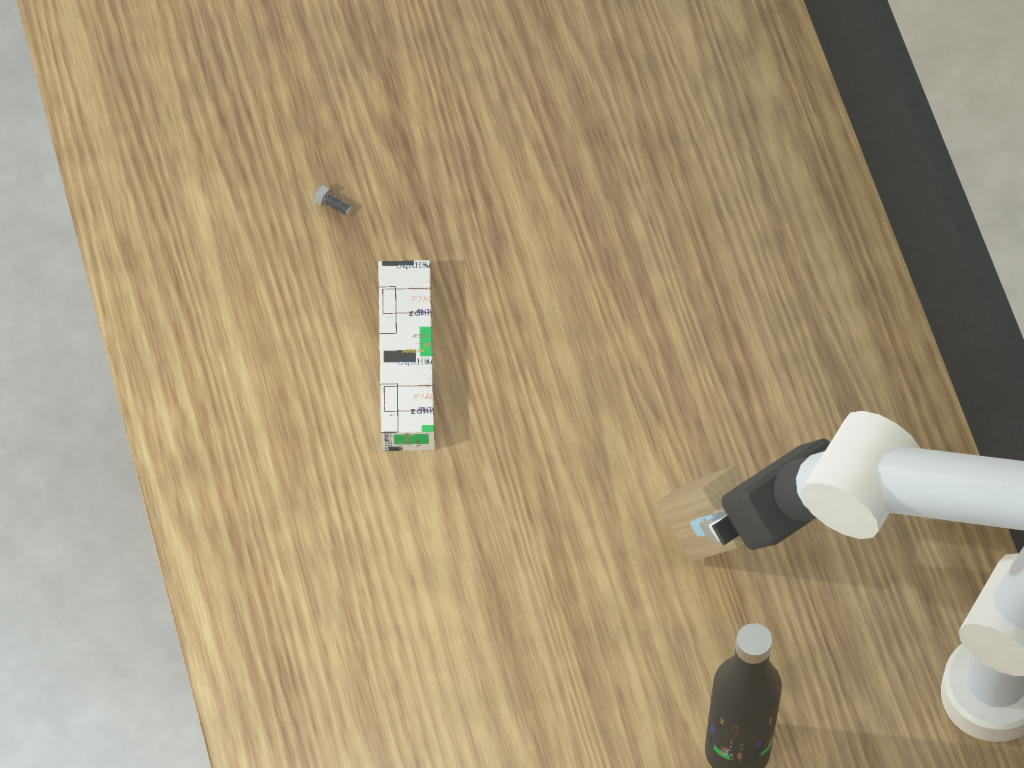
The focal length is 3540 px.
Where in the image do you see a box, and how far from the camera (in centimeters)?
[406, 356], 336.0 centimeters

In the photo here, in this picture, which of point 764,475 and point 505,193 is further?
point 505,193

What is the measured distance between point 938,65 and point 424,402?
121.2 cm

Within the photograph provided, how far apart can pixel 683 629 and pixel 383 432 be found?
33.8cm

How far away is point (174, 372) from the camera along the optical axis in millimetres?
3393

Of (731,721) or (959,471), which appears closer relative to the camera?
(959,471)

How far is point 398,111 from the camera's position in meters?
3.543

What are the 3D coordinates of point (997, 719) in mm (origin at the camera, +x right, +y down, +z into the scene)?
(437, 302, 3180)

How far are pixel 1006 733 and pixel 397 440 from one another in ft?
2.066

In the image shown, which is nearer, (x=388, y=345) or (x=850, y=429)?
(x=850, y=429)

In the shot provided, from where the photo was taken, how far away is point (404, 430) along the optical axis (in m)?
3.320

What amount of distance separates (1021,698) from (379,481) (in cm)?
63.2

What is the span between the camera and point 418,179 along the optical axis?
3.503m

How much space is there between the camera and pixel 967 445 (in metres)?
3.359

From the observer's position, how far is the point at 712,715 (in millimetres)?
3114

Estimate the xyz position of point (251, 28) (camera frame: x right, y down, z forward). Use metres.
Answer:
(-0.265, -0.361, 3.592)

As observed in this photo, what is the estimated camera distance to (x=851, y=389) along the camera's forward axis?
338.8cm

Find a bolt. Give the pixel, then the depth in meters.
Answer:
[332,201], 3.474 meters

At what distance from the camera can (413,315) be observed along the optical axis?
3.382 meters
